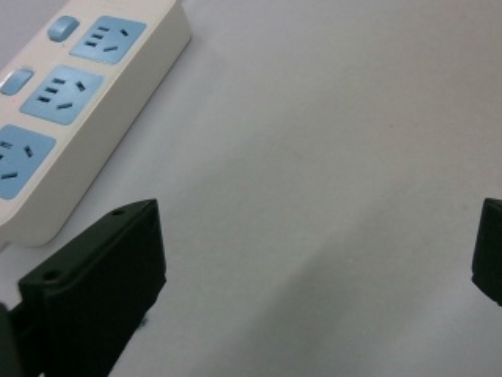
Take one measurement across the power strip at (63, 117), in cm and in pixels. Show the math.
Real size ≈ 7.7 cm
Edge pixels: (0, 73), (112, 151)
Size in the image = √((112 - 0)² + (151 - 73)²) = 136 px
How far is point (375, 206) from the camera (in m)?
0.168
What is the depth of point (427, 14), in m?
0.228
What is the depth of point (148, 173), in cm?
18.7
